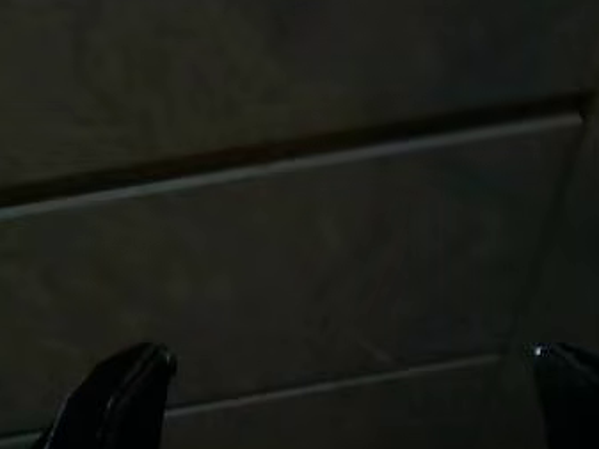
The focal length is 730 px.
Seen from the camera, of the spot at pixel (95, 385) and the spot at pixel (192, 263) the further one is the spot at pixel (192, 263).
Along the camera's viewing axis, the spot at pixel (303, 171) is 375 mm out.
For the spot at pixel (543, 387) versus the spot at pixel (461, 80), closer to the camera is the spot at pixel (543, 387).
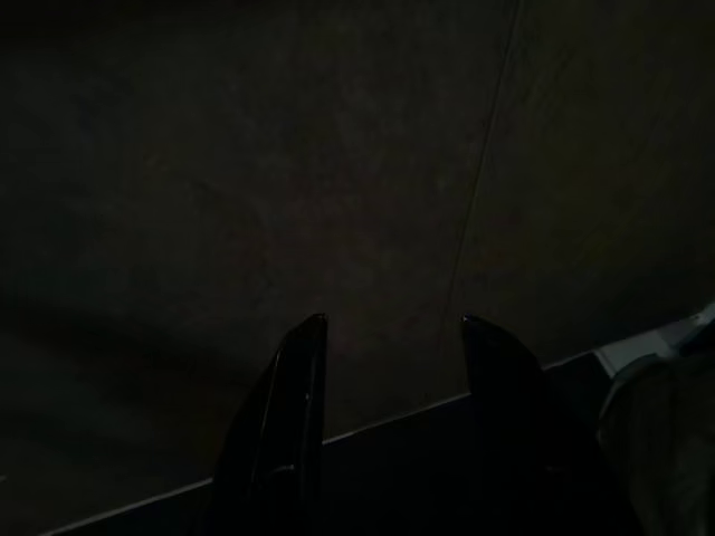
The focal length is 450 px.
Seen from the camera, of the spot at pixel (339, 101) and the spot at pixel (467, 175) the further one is the spot at pixel (467, 175).
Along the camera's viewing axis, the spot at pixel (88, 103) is 207 mm out.
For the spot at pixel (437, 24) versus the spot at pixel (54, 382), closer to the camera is the spot at pixel (437, 24).
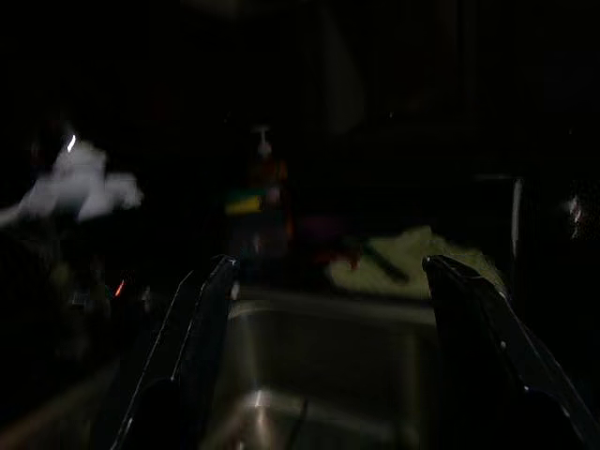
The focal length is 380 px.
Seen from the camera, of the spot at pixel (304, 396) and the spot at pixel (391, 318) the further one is the spot at pixel (304, 396).
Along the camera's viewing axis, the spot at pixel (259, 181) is 778 mm out.
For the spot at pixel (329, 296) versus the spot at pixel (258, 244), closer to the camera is the spot at pixel (329, 296).
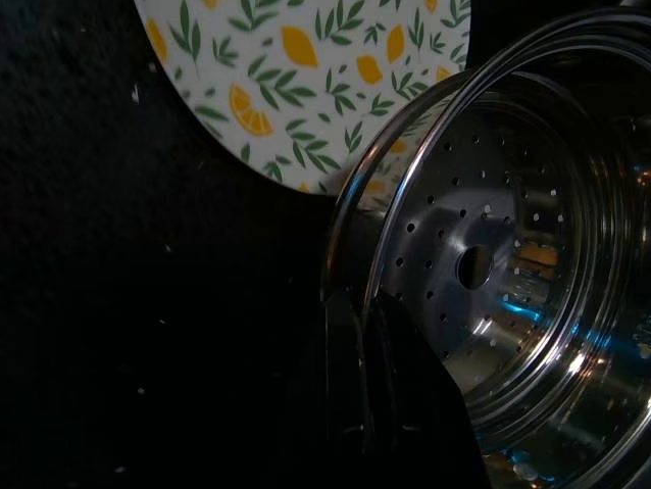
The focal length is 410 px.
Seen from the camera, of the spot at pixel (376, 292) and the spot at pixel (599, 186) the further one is the spot at pixel (599, 186).
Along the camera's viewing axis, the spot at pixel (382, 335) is 85 mm out.
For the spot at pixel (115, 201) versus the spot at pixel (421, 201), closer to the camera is the spot at pixel (115, 201).
